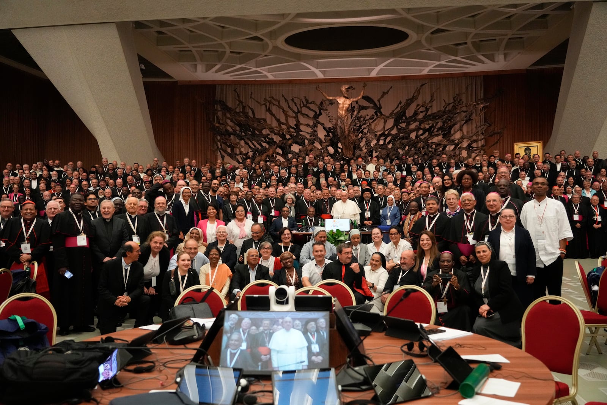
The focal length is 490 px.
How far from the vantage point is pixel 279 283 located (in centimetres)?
588

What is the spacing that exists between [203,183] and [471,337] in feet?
23.0

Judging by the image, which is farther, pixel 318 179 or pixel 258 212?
pixel 318 179

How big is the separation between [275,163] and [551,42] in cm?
1058

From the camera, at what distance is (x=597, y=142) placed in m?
14.0

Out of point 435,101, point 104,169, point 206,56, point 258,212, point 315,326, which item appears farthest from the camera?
point 435,101

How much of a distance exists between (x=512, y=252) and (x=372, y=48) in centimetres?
1533

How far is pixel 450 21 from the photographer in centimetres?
1520

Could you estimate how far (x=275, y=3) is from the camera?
523 inches

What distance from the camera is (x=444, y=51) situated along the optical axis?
18.5 meters

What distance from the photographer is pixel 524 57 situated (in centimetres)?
1941

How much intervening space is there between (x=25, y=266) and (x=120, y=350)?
4.16 meters

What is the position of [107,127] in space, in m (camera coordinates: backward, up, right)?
(-15.34, 2.32, -6.09)

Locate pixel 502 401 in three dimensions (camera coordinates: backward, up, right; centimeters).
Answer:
(-203, -82, 82)

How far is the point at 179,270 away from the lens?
18.3ft

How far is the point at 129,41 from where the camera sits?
1508cm

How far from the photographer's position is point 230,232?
787 cm

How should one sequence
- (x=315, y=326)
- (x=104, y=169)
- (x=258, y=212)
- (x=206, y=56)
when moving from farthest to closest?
1. (x=206, y=56)
2. (x=104, y=169)
3. (x=258, y=212)
4. (x=315, y=326)

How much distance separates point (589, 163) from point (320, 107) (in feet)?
31.3

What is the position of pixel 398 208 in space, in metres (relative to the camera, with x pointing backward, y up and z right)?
(-9.52, -0.12, 1.82)

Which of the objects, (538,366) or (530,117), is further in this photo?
(530,117)

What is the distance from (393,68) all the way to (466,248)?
16.5m

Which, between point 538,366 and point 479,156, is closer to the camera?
point 538,366
